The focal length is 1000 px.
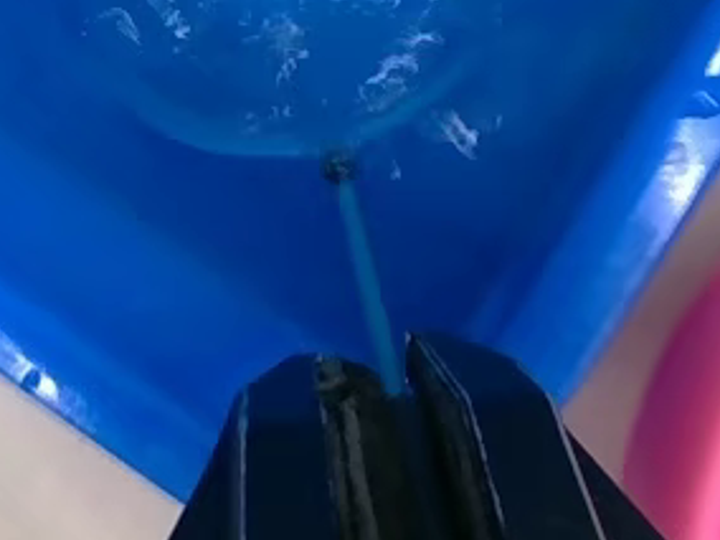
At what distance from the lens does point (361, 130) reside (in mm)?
162

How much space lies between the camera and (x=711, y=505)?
0.10 meters

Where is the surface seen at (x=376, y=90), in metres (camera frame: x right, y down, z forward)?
(0.002, -0.029, 0.162)

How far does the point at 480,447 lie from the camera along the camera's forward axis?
0.07 metres

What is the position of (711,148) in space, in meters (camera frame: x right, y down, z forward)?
(0.036, -0.012, 0.105)

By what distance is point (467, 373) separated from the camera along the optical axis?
0.07 metres

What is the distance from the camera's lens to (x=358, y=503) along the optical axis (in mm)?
67

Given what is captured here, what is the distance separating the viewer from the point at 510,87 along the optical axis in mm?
160

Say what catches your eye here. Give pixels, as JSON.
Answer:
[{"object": "net", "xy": [297, 77]}]

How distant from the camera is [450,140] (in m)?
0.16

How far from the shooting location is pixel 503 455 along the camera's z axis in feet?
0.22
